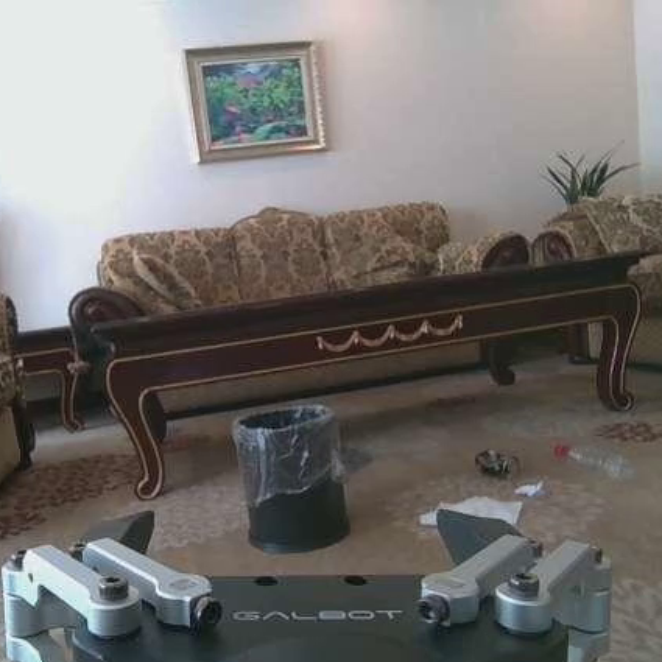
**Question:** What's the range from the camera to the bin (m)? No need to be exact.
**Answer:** 1.2 m

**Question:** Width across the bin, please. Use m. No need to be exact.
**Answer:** 0.2 m

